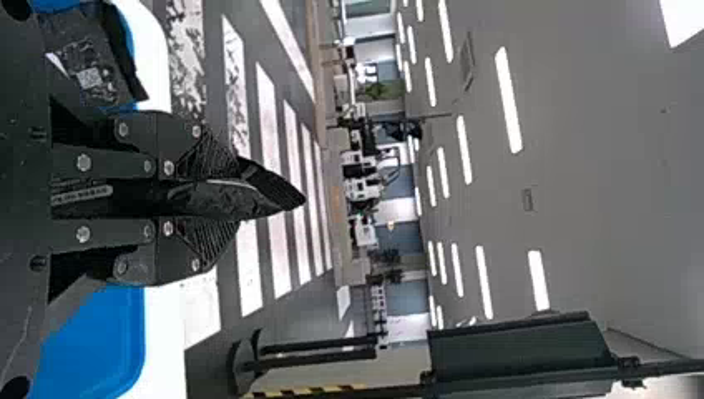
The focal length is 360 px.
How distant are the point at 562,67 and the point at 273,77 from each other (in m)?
2.898

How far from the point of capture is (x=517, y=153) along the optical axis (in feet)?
13.382

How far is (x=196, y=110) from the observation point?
7.164 feet

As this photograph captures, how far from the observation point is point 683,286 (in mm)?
2013

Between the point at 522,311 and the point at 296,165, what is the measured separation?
3413mm

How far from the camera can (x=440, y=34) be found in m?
6.984

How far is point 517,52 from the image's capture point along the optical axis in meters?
3.764

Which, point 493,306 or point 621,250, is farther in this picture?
point 493,306

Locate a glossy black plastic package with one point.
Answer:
(274, 198)

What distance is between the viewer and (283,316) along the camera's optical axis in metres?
3.168

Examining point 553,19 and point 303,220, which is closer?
point 553,19

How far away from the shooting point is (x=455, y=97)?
6445mm

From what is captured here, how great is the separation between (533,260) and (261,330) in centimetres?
302.1

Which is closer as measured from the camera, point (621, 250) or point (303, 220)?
point (621, 250)

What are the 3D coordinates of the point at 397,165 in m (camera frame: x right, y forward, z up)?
(1.475, 11.866, 1.059)

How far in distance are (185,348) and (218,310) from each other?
372 mm

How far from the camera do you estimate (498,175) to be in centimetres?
476.7

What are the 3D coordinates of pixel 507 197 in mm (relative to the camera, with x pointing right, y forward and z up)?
(1959, 4550, 7)
